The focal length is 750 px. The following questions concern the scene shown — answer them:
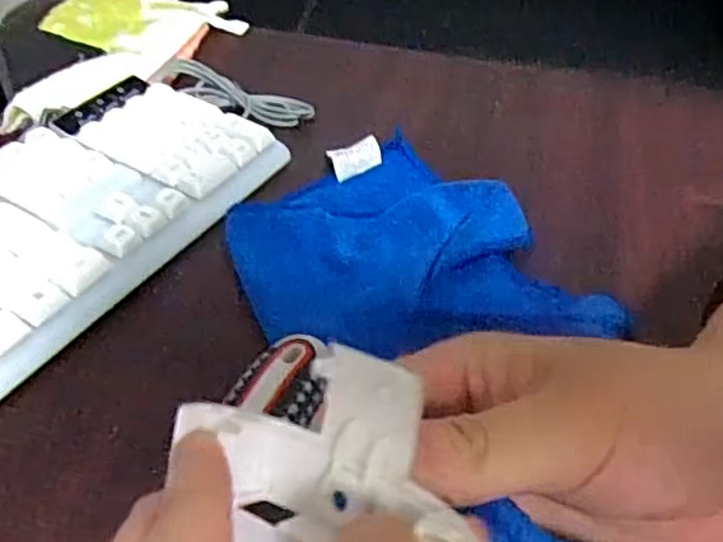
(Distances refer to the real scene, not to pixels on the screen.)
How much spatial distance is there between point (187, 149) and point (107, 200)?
2.31 inches

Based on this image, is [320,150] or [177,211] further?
[320,150]

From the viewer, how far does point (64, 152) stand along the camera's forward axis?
438 millimetres

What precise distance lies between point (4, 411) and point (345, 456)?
0.230 metres

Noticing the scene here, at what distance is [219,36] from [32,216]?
28.2 centimetres

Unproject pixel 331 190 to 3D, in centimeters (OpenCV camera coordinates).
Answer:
(-1.8, -4.8, 44.6)

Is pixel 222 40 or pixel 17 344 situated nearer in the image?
pixel 17 344

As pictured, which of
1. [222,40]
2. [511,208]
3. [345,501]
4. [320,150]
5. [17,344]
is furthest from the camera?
[222,40]

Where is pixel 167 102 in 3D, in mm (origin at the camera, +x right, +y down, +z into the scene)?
(-124, -108, 482)

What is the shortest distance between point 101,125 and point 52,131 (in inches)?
1.09

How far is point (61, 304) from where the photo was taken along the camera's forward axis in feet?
1.167

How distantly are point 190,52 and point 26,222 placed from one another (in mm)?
249

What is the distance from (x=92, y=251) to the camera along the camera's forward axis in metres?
0.376

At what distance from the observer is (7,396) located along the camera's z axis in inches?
12.92

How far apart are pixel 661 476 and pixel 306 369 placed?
0.533ft

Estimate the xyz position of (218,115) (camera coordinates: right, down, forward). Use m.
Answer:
(-0.089, -0.097, 0.469)

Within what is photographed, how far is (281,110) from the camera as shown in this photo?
516mm

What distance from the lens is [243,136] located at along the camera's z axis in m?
0.456

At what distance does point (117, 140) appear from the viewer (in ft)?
1.471

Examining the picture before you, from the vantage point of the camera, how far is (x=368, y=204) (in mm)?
434

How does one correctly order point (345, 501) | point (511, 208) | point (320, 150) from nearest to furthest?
point (345, 501)
point (511, 208)
point (320, 150)

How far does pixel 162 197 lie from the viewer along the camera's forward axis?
40.9 centimetres

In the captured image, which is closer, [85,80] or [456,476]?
[456,476]
